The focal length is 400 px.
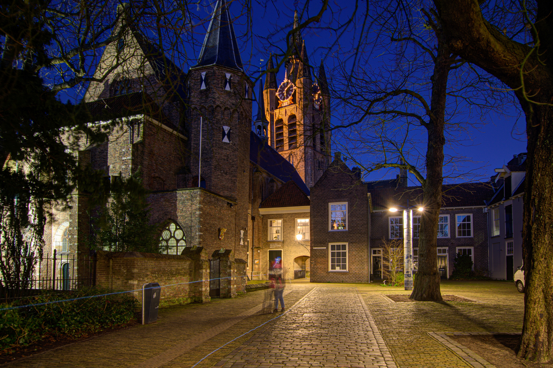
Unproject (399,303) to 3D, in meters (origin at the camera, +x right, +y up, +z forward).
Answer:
(4.09, -3.98, 13.43)

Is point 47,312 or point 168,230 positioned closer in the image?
point 47,312

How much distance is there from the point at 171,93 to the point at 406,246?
1426cm

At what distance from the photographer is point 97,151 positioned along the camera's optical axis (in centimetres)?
2409

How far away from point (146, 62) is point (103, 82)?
6300mm

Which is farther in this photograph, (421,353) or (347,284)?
(347,284)

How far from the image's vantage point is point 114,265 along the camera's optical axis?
10.7 meters

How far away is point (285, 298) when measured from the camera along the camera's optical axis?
16016 mm

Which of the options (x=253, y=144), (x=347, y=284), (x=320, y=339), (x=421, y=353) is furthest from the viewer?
(x=253, y=144)

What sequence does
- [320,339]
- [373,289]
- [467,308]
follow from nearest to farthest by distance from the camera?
[320,339]
[467,308]
[373,289]

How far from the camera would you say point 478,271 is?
3102 cm

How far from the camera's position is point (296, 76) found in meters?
5.84

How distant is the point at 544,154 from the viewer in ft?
19.6

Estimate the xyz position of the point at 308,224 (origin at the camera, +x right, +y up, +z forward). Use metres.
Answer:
(2.42, -3.08, 30.56)

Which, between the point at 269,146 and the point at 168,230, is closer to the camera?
the point at 168,230

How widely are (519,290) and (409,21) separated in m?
17.2

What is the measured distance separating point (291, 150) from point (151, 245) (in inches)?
322

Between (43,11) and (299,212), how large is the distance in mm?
26347

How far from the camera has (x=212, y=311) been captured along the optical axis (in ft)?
38.5

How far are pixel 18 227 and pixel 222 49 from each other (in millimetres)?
21696

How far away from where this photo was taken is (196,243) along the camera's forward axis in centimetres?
2039

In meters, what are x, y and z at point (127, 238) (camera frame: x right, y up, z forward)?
(-5.64, -2.04, 15.28)

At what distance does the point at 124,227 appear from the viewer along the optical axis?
50.2 feet
